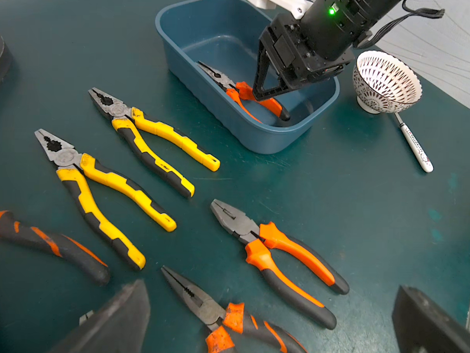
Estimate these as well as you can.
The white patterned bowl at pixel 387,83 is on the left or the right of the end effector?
right
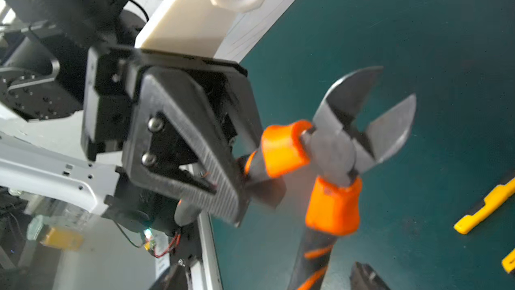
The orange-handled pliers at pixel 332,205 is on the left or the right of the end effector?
right
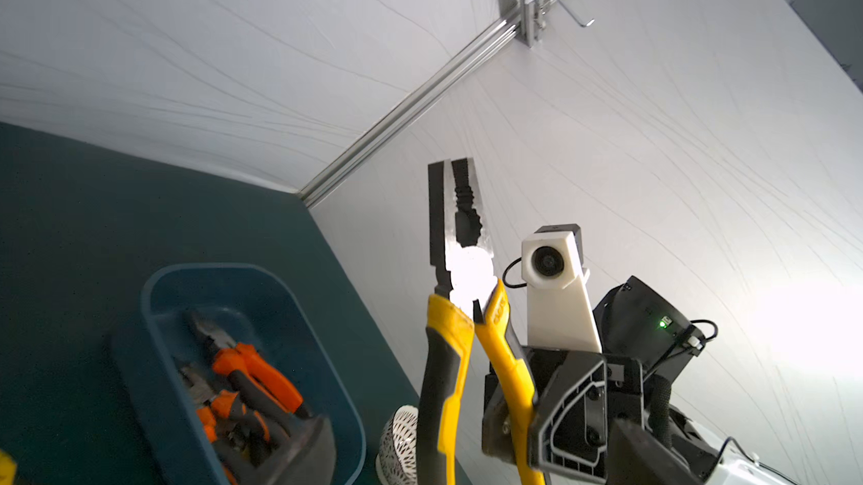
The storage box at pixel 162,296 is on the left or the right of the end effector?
left
